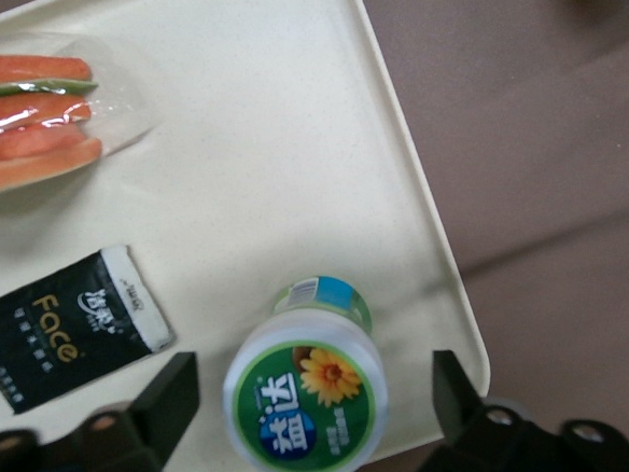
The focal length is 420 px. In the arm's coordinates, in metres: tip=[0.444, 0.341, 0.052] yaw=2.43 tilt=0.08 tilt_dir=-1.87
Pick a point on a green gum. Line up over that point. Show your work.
Green gum: pixel (305, 392)
Where the gripper would land: (319, 356)
Offset right in the picture ≈ -0.002 m
Offset up in the picture ≈ -0.005 m
Picture right, in the arm's axes = (cos(yaw), sin(yaw)) = (cos(2.43), sin(2.43)) = (-0.757, 0.653)
Picture up, in the arm's axes = (-sin(yaw), cos(yaw)) = (-0.653, -0.757)
Move = offset right × picture right + offset up × picture up = -0.002 × (-0.757, 0.653) + (-0.005) × (-0.653, -0.757) = (0.005, 0.002) m
Target = tip + move = (0.444, 0.341) + (0.005, 0.002) = (0.449, 0.343) m
Length of the move = √(0.005² + 0.002²) = 0.005 m
Lined up before moving (within 0.02 m)? 0.005 < 0.02, so yes
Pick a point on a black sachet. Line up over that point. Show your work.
Black sachet: pixel (70, 328)
Where the gripper would land: (319, 356)
Offset right in the picture ≈ -0.115 m
Offset up in the picture ≈ 0.002 m
Picture right, in the arm's axes = (cos(yaw), sin(yaw)) = (cos(2.43), sin(2.43)) = (-0.757, 0.653)
Picture up, in the arm's axes = (-sin(yaw), cos(yaw)) = (-0.653, -0.757)
Move = offset right × picture right + offset up × picture up = -0.115 × (-0.757, 0.653) + 0.002 × (-0.653, -0.757) = (0.086, -0.077) m
Target = tip + move = (0.444, 0.341) + (0.086, -0.077) = (0.530, 0.264) m
Length of the move = √(0.086² + (-0.077)²) = 0.115 m
Lined up before moving (within 0.02 m)? 0.115 ≥ 0.02, so no
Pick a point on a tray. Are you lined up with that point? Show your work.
Tray: pixel (266, 150)
Where the gripper would land: (319, 356)
Offset right in the picture ≈ -0.030 m
Offset up in the picture ≈ 0.082 m
Picture right, in the arm's axes = (cos(yaw), sin(yaw)) = (cos(2.43), sin(2.43)) = (-0.757, 0.653)
Picture up, in the arm's axes = (-sin(yaw), cos(yaw)) = (-0.653, -0.757)
Move = offset right × picture right + offset up × picture up = -0.030 × (-0.757, 0.653) + 0.082 × (-0.653, -0.757) = (-0.031, -0.082) m
Target = tip + move = (0.444, 0.341) + (-0.031, -0.082) = (0.413, 0.259) m
Length of the move = √((-0.031)² + (-0.082)²) = 0.088 m
Lined up (within 0.02 m)? 0.088 ≥ 0.02, so no
